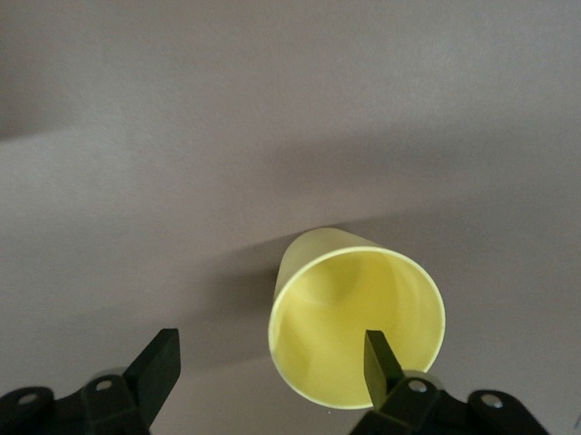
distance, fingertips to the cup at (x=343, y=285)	81mm.
